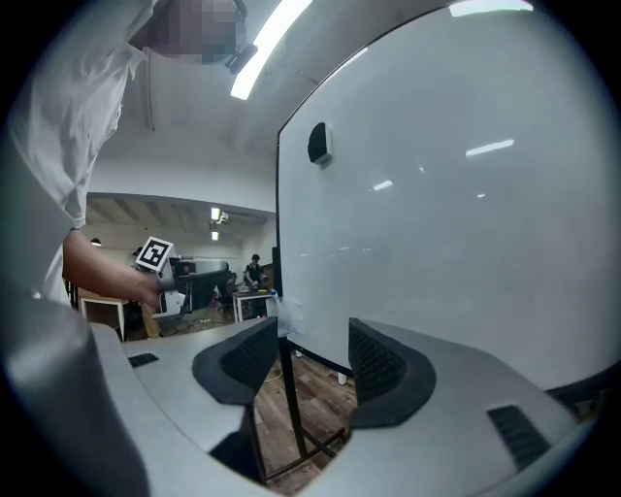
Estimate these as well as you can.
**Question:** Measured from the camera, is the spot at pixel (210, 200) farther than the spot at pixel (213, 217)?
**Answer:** No.

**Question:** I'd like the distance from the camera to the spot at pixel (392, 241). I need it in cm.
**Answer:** 22 centimeters.

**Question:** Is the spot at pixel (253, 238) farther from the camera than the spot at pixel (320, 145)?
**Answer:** Yes.

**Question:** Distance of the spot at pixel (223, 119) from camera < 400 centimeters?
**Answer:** Yes.

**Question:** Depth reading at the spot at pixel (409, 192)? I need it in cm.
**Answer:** 20 centimeters.

